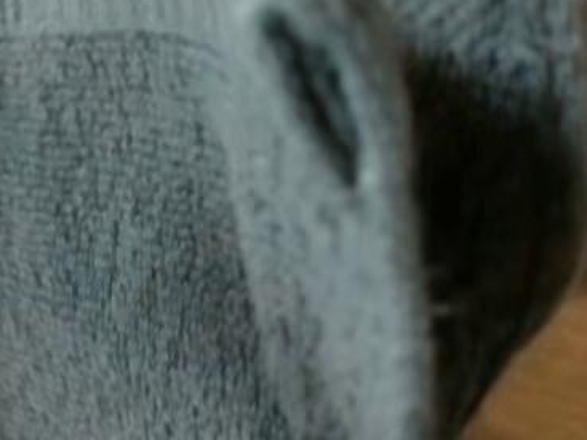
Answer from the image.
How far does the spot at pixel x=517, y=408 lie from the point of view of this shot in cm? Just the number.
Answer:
14.9
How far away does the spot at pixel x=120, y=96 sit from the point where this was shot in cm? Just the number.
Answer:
14.2
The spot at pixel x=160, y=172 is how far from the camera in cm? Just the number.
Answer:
14.1
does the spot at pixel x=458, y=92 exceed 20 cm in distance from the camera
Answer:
No.
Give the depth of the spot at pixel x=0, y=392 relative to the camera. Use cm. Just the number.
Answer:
17.5
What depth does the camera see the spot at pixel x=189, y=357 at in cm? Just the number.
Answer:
14.8
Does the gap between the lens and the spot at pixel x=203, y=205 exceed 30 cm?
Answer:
No.
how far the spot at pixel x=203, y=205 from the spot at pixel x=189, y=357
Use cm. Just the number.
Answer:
2.5
